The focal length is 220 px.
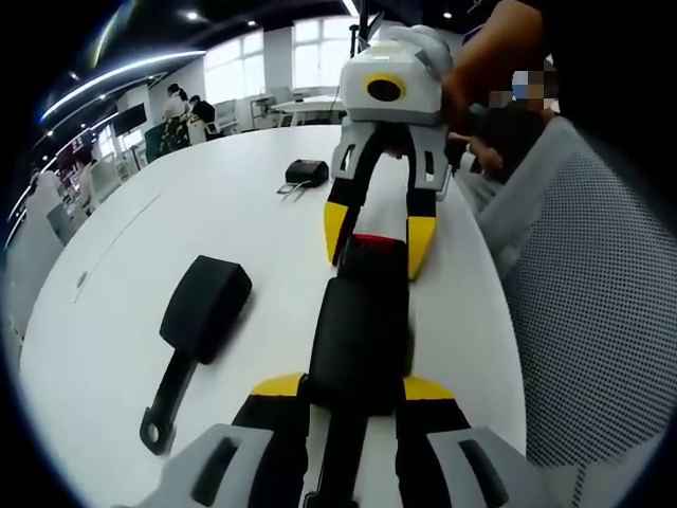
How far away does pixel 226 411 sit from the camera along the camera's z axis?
0.325 ft

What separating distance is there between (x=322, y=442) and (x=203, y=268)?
0.137m

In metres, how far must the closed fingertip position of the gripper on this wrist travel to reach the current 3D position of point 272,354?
0.053

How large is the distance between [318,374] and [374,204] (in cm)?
19.3

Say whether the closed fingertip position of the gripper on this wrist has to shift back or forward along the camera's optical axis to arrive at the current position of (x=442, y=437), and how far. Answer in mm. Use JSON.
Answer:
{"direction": "back", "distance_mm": 62}

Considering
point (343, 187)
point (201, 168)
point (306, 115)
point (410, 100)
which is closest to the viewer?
point (410, 100)

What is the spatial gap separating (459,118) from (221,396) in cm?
28.5

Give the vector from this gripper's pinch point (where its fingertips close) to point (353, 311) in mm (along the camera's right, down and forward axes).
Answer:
(-1, -36, 2)

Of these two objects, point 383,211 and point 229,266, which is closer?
point 229,266

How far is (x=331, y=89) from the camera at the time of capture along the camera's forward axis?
292.3cm

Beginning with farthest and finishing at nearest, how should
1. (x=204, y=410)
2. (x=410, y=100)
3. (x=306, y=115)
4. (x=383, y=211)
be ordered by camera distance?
(x=306, y=115), (x=383, y=211), (x=410, y=100), (x=204, y=410)

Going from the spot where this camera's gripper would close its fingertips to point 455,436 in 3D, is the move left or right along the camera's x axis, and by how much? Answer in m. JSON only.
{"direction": "right", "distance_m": 0.032}

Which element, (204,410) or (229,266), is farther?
(229,266)

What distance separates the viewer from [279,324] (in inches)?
5.59

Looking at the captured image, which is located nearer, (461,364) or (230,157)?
(461,364)

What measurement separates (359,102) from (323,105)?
1739 mm

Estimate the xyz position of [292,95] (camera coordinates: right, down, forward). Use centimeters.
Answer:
(-63.2, -196.0, 189.7)

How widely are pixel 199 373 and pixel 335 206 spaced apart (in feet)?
0.526

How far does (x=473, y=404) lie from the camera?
10.2 cm

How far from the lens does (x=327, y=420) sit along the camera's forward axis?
10.0 cm

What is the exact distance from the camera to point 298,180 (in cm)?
27.0

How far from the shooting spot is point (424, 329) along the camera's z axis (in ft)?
0.458

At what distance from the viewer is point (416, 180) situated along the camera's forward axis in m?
0.154

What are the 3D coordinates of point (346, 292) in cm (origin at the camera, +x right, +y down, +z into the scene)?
(-0.1, 1.3, 12.5)

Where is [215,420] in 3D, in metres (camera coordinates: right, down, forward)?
(-0.080, 0.090, 0.093)

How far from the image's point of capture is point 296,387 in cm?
8.7

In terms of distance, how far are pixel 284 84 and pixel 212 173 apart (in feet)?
13.458
